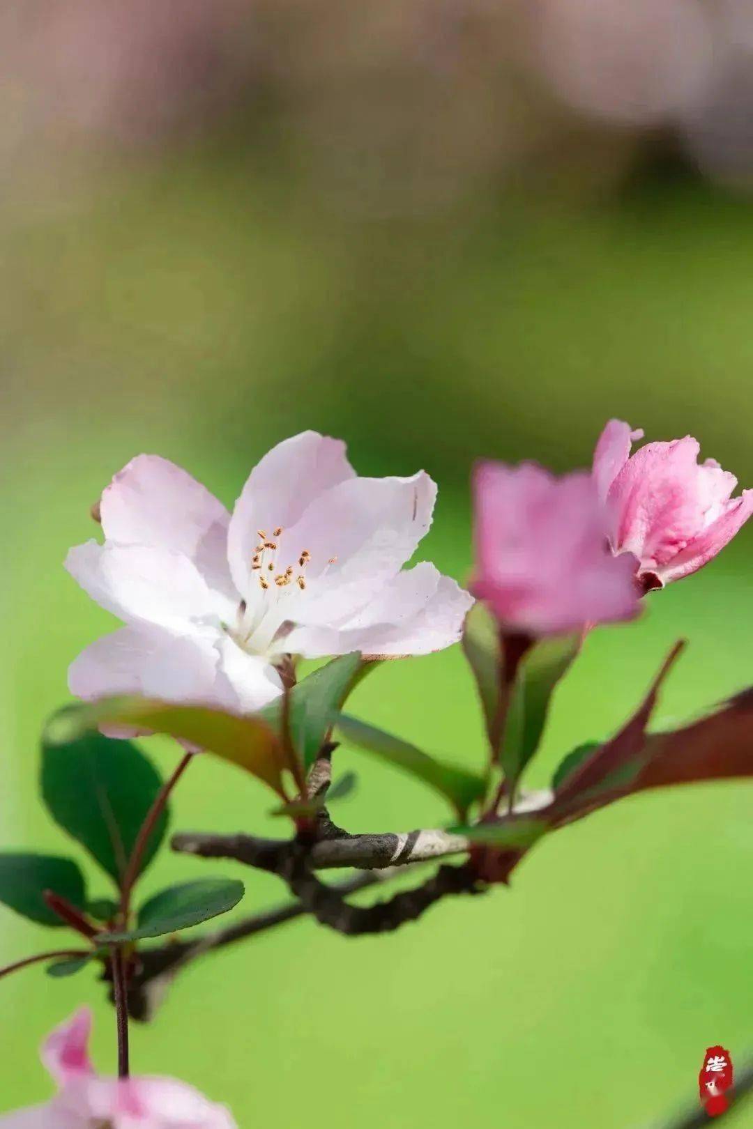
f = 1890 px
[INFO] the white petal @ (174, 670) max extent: 0.022 m.
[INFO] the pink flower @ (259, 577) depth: 0.218 m.
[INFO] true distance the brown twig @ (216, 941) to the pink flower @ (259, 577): 0.046 m.
